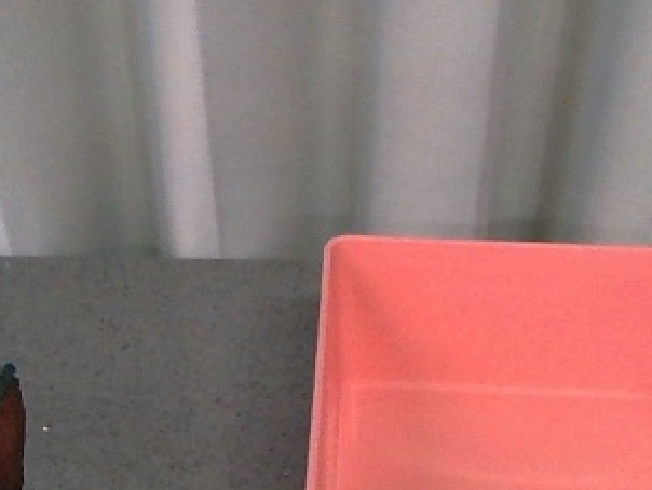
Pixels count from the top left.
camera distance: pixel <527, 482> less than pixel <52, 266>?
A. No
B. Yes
B.

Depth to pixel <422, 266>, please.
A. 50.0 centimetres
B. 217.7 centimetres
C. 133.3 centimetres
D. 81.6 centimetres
A.

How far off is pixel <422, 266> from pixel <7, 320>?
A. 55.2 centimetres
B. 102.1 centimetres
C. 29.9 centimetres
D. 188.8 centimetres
C.

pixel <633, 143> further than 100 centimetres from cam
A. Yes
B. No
B.

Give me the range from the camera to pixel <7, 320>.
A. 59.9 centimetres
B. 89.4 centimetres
A.

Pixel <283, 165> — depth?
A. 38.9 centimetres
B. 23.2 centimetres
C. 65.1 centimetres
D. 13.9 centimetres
C.

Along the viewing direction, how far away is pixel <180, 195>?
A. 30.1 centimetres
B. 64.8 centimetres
B.

